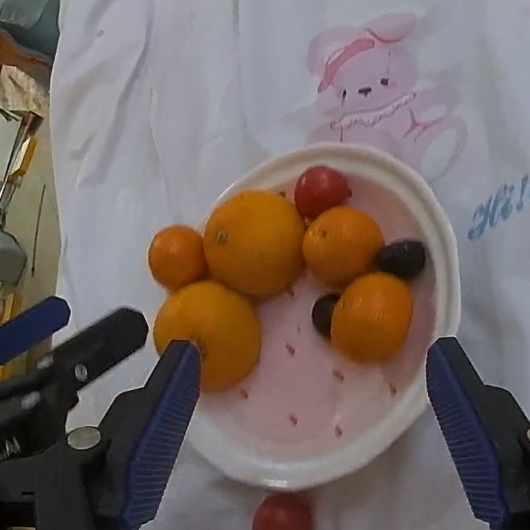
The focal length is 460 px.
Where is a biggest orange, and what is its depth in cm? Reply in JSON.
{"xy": [254, 231], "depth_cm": 25.1}
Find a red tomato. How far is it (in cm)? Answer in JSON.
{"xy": [283, 523], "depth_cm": 20.1}
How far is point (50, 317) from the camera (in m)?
0.218
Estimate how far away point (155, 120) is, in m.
0.396
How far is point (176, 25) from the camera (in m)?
0.448
